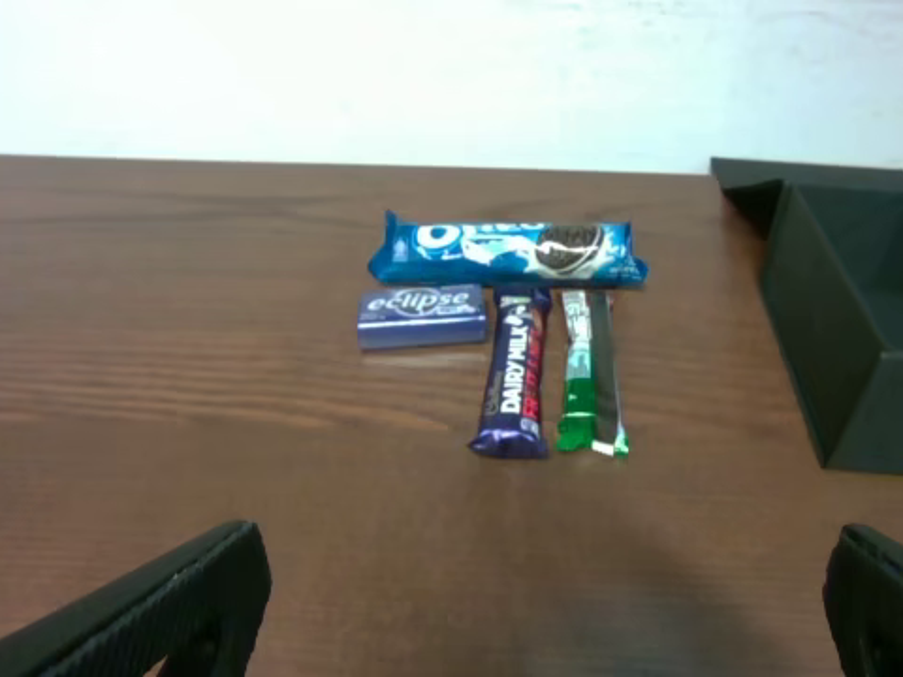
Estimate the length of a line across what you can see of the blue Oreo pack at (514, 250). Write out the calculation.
True size ≈ 17.2 cm
Endpoints: (381, 248), (633, 252)
Apparent size = √((633 - 381)² + (252 - 248)²) = 252 px
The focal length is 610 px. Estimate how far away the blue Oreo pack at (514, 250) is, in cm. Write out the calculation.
Distance = focal length × true size / apparent size = 610 × 17.2 / 252 = 41.6 cm
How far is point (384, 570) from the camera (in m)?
0.266
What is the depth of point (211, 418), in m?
0.334
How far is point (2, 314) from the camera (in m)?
0.402
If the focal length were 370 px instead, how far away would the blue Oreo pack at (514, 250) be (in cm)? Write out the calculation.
Distance = focal length × true size / apparent size = 370 × 17.2 / 252 = 25.3 cm
